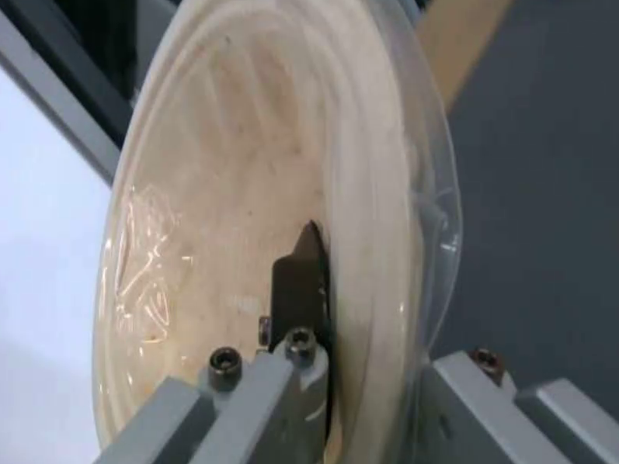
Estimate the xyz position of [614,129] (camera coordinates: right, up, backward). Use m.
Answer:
(0.242, 0.061, -0.310)

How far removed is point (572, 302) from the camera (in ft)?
0.84

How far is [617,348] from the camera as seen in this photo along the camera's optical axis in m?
0.22

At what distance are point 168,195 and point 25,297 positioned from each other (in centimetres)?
50.0

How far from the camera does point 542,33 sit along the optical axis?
0.46m

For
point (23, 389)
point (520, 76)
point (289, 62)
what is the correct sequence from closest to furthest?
point (289, 62) < point (520, 76) < point (23, 389)

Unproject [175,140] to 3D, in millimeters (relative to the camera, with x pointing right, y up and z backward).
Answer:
(-68, 35, -190)

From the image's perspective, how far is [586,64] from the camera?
1.240ft

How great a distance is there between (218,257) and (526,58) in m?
0.43

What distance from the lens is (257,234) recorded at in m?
0.18

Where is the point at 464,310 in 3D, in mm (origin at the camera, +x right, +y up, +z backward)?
(128, -49, -317)

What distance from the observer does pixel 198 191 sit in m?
0.19

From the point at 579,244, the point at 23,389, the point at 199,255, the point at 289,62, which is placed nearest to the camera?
the point at 289,62

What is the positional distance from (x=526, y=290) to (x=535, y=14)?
349 millimetres

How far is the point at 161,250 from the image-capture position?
0.20 metres

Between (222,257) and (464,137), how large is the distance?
36.8cm

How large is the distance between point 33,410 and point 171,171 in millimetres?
549

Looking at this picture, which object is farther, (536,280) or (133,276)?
(536,280)

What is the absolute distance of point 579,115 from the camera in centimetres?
34.7

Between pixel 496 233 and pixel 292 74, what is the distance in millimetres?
260

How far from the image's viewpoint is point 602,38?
38.3 cm

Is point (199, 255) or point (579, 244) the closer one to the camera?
point (199, 255)
